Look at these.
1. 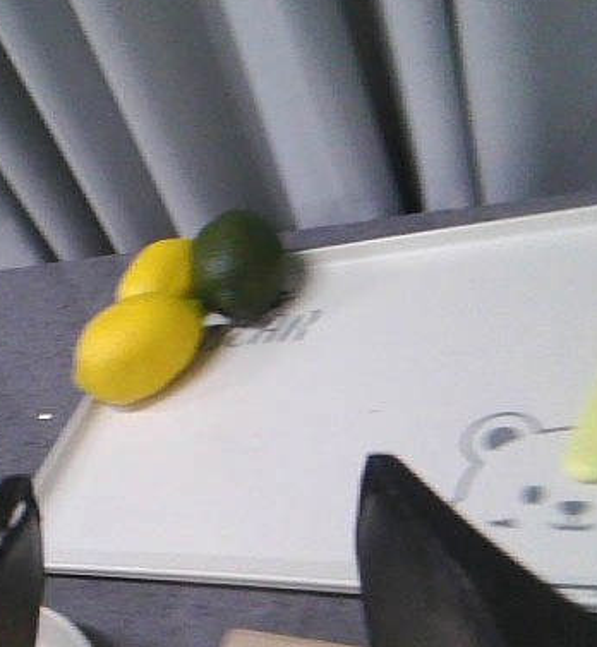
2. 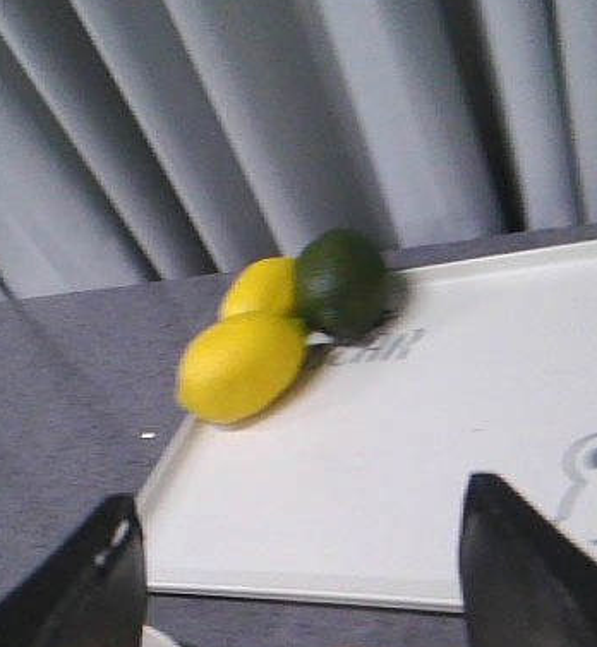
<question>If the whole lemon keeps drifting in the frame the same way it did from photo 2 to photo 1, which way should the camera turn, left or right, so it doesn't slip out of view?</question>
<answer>left</answer>
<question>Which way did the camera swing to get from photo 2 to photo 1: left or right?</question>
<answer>right</answer>
